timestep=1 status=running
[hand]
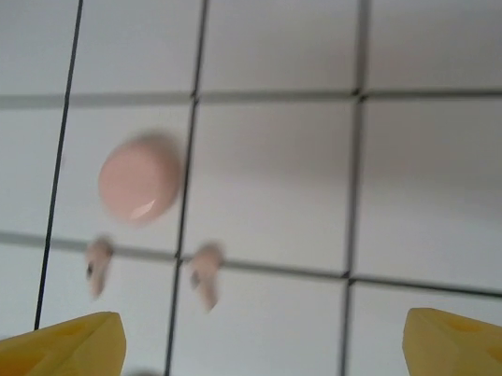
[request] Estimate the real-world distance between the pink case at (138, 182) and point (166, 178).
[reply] 0.6 inches
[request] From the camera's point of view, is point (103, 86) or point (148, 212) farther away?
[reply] Point (103, 86)
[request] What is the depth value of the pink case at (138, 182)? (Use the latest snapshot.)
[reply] 8.4 inches
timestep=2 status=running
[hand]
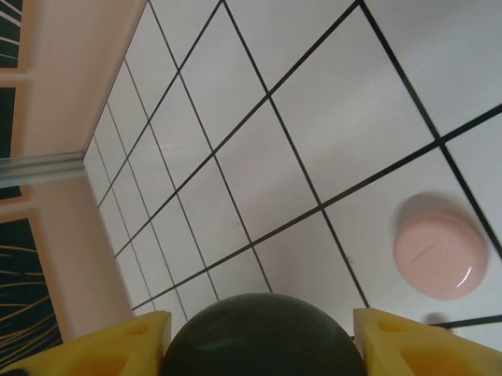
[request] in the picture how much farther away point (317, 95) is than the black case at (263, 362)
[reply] 7.5 inches
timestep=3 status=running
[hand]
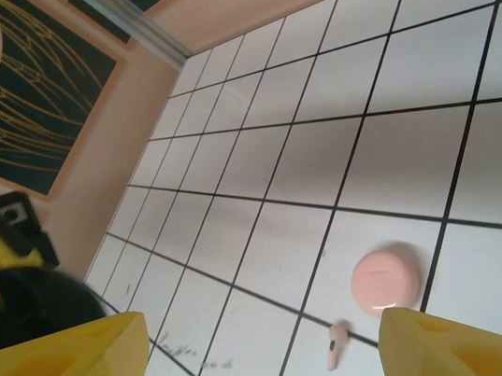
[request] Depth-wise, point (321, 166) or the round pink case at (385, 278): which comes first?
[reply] The round pink case at (385, 278)
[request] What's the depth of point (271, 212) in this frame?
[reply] 15.8 inches
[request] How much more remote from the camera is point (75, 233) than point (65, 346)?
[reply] 26.0 inches
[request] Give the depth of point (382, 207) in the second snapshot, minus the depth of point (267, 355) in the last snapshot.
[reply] -3.3 inches
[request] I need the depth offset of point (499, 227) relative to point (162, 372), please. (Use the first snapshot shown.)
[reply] -1.6 inches
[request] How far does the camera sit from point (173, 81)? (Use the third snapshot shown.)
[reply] 33.6 inches
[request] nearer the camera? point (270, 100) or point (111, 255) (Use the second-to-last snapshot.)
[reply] Point (270, 100)
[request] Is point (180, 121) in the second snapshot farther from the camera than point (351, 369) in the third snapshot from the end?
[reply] Yes
